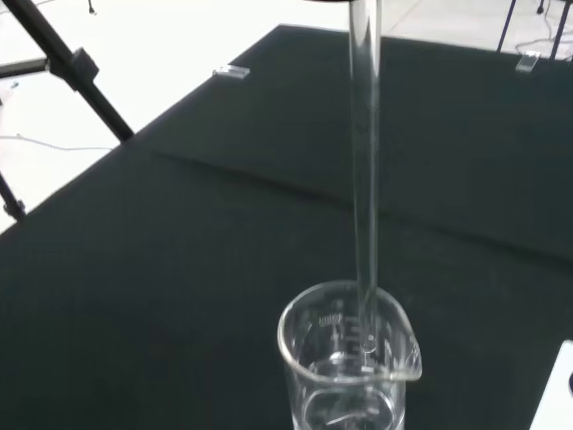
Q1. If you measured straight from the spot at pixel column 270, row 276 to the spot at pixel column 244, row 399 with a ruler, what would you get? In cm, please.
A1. approx. 11.2 cm

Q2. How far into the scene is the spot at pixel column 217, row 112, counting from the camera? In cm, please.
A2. approx. 69.9 cm

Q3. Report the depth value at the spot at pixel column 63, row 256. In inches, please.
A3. approx. 20.8 in

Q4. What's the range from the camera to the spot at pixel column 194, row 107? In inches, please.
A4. approx. 28.1 in

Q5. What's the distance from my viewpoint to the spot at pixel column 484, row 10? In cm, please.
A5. approx. 271.0 cm

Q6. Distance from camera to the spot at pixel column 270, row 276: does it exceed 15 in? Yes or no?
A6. yes

